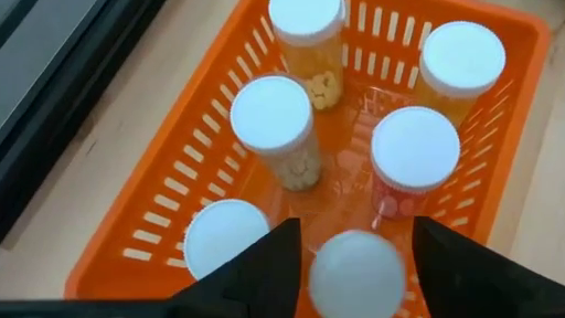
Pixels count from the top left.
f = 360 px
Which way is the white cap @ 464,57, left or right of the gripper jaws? From what I can see, right.
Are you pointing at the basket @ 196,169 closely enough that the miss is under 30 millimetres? No.
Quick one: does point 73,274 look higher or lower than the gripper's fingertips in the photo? In the photo, point 73,274 appears lower than the gripper's fingertips.
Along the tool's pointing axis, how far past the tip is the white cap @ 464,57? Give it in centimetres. 2.3 centimetres.
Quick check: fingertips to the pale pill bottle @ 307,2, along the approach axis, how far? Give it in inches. 1.6 inches ahead.
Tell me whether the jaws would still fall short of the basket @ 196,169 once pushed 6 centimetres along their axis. No.
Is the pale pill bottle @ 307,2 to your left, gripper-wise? Yes.
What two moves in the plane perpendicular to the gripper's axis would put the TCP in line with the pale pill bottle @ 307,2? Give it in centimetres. It's 1.8 centimetres to the left and 6.8 centimetres up.
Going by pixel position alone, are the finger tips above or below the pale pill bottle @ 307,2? In the photo, the finger tips are below the pale pill bottle @ 307,2.
